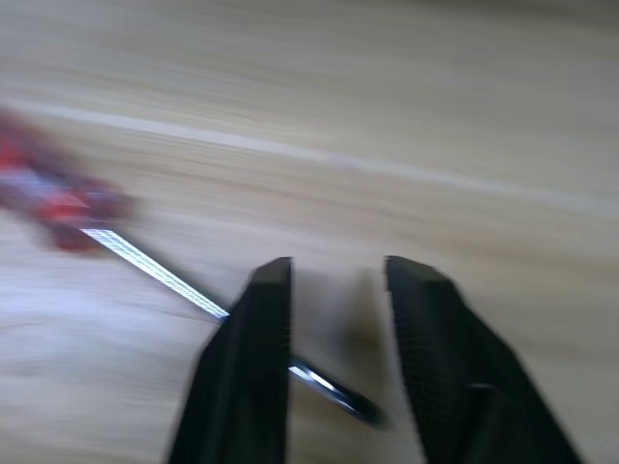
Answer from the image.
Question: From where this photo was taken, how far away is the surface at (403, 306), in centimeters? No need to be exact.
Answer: around 9 centimeters

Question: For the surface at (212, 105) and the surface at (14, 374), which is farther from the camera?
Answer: the surface at (212, 105)

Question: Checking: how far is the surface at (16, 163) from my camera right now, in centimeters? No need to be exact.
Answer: around 12 centimeters

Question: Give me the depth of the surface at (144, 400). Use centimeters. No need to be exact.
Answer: around 11 centimeters

